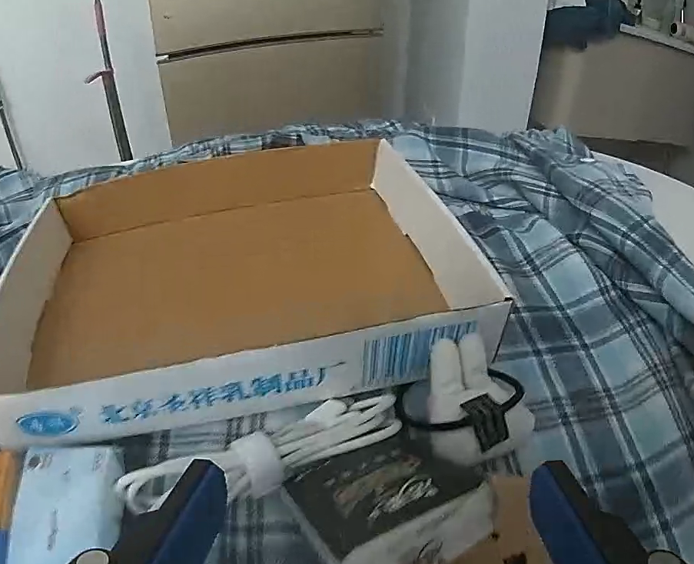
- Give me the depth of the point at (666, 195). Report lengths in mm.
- ~381 mm
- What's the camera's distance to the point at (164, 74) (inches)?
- ~38.1 in
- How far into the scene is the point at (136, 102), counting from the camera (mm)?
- ~1433 mm
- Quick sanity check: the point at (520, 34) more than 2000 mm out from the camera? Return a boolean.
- false
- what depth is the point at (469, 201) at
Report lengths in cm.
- ~33.8 cm
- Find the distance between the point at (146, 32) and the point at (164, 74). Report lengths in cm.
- ~51.9 cm
